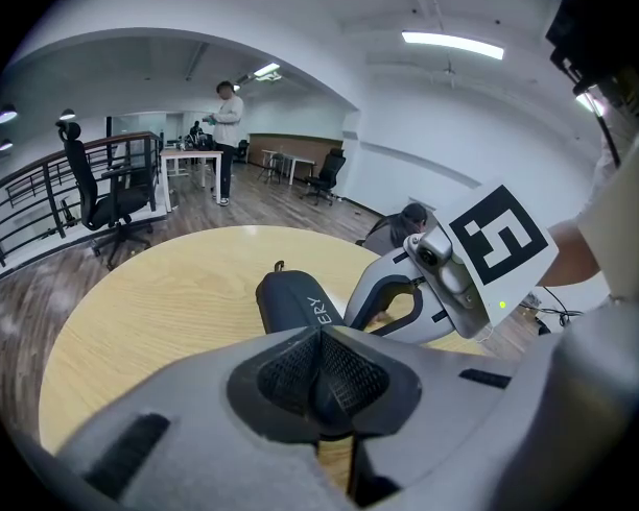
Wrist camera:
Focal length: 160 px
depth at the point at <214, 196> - 2.15 m
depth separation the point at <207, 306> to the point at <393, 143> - 2.45 m
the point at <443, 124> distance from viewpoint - 1.89 m
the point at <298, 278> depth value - 0.14 m
